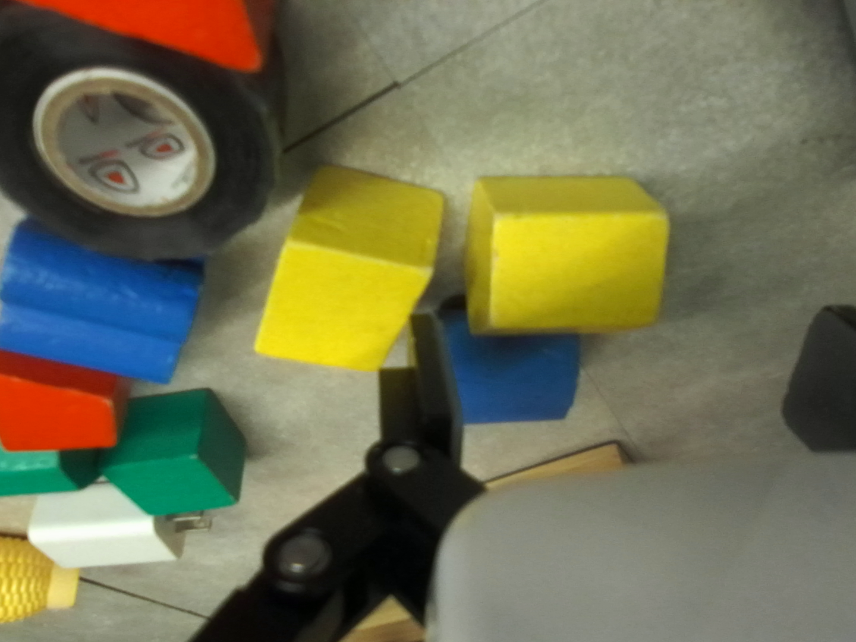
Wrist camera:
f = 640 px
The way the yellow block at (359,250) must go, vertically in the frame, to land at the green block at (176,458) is down.
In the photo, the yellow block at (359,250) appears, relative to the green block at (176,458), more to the right.
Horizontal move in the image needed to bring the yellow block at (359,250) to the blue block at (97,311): left.
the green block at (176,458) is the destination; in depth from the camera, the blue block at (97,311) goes farther
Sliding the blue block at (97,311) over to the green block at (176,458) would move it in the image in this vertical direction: down.
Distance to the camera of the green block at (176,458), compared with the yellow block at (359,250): farther.
